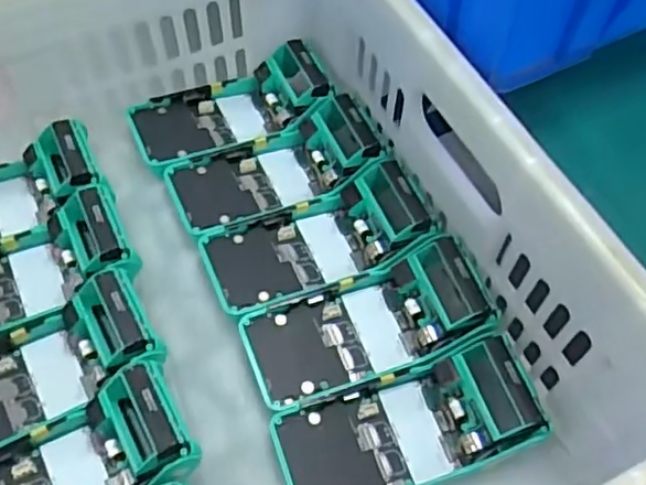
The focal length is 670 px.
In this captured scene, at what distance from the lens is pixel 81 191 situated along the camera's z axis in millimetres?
506

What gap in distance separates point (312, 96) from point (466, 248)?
189 mm

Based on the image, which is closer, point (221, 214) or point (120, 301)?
point (120, 301)

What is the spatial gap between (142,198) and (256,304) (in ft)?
0.50

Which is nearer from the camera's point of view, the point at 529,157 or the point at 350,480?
the point at 529,157

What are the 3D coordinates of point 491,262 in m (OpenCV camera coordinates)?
(0.115, 0.014, 0.458)

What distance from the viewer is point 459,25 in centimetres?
48.5

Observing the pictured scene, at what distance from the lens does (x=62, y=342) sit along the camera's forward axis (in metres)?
0.49

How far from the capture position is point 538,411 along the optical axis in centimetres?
42.3

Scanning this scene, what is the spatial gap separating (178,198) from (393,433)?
0.24 metres

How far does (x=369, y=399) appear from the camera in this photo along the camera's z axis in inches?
18.11

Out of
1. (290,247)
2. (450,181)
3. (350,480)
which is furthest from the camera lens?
(290,247)

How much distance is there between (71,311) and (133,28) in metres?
0.22

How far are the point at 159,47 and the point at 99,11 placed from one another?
0.197 feet

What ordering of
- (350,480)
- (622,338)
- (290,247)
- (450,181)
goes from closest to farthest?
(622,338) → (350,480) → (450,181) → (290,247)

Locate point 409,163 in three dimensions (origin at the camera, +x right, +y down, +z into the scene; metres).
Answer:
(0.067, -0.061, 0.517)

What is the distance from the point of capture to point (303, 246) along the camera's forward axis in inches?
20.49

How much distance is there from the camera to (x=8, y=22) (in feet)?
1.56

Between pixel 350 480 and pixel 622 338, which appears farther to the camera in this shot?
pixel 350 480

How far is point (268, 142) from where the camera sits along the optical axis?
572mm

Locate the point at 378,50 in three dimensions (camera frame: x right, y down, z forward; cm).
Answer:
(4.1, -14.3, 49.5)

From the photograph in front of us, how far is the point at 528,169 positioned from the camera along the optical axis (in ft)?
1.25

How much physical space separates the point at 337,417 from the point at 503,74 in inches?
10.49
